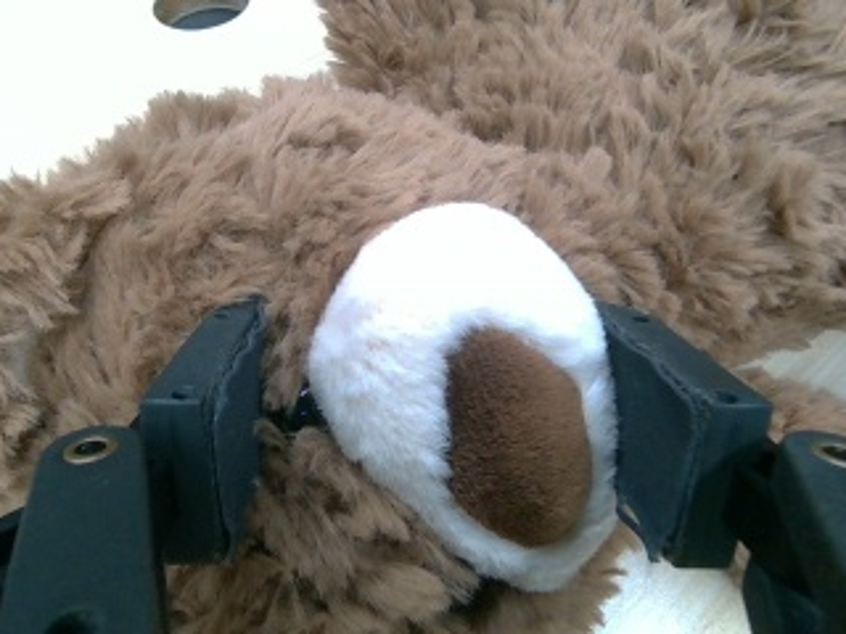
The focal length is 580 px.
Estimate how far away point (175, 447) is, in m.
0.063
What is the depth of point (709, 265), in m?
0.107
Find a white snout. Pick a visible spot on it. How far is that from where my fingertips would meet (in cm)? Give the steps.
Where the fingertips would meet: pixel (425, 354), depth ≈ 11.4 cm
White snout: pixel (463, 384), depth ≈ 6.7 cm
Ahead = object depth - fingertip depth = 6.7 - 11.4 = -4.7 cm
Right of the fingertips ≈ 0.1 cm
Down from the fingertips ≈ 0.0 cm
Straight-line distance = sqrt(ahead^2 + right^2 + down^2) = sqrt((-4.7)^2 + 0.1^2 + 0.0^2) = 4.7 cm
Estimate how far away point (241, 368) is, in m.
0.072
